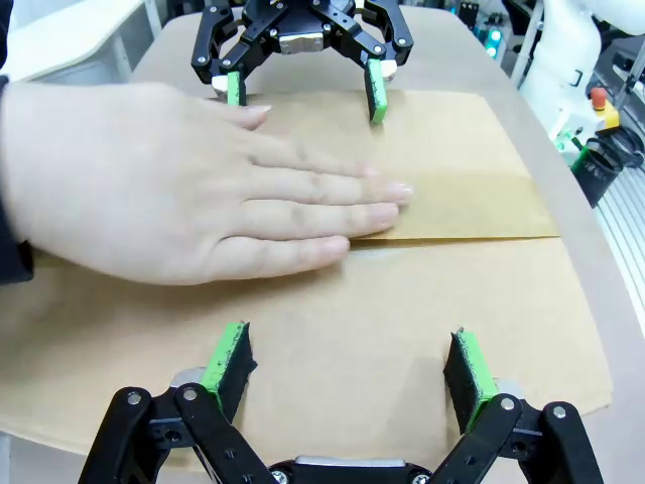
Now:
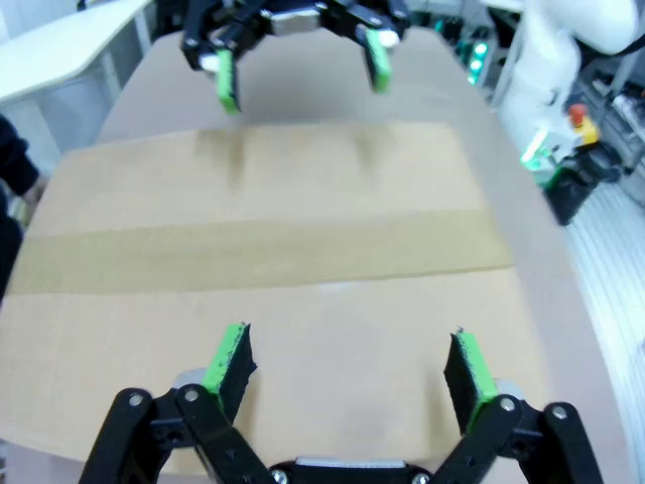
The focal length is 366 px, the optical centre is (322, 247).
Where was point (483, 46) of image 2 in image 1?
[497, 33]
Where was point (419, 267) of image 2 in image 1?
[462, 235]
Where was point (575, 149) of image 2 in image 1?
[598, 133]
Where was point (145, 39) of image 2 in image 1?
[156, 23]
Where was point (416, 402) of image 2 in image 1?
hidden
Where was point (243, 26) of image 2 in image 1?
moved
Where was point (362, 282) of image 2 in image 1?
[400, 251]
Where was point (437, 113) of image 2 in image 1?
[462, 89]
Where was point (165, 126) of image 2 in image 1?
hidden
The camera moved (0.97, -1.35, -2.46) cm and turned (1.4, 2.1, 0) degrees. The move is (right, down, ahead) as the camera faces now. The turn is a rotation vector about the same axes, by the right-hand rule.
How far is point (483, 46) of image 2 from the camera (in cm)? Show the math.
Match in image 1: (497, 33)
Lens distortion: too large to triangulate
Depth by eye ≈ 167.6 cm
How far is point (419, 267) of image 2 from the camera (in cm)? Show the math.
Match in image 1: (462, 235)
Lens distortion: too large to triangulate
Depth by eye ≈ 21.1 cm
